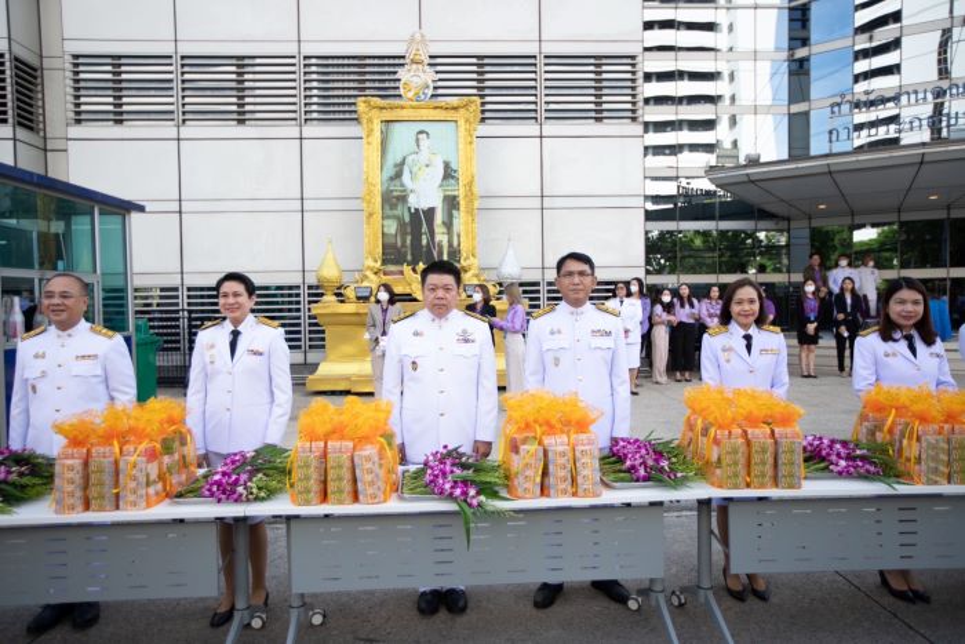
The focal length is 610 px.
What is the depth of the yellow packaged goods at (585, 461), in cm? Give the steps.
Edges: (585, 433), (588, 497)
Physical size ≈ 28.1 cm
Size in pixels = √((588 - 585)² + (497 - 433)²) = 64 px
Depth = focal length · physical size / size in pixels = 610 · 28.1 / 64 = 267.8 cm
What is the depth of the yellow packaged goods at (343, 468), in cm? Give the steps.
Edges: (340, 440), (341, 504)
Physical size ≈ 27.1 cm
Size in pixels = √((341 - 340)² + (504 - 440)²) = 64 px
Depth = focal length · physical size / size in pixels = 610 · 27.1 / 64 = 258.3 cm
